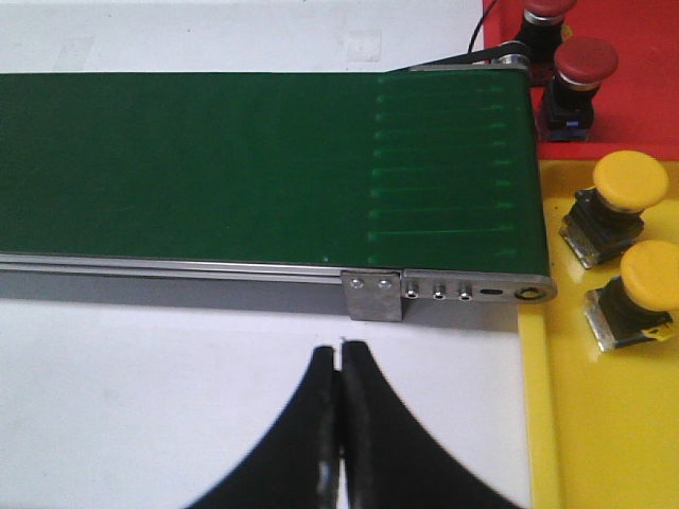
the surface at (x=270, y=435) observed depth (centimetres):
7.8
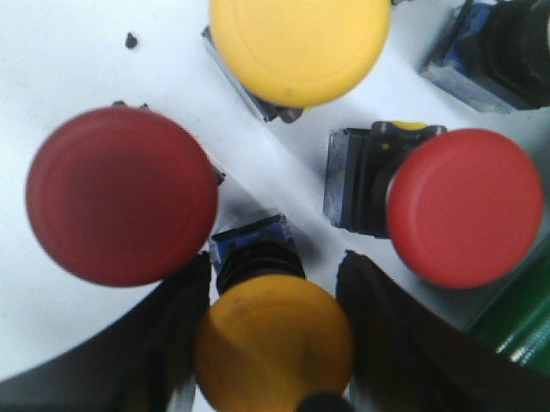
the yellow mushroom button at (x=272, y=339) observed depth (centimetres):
9.4
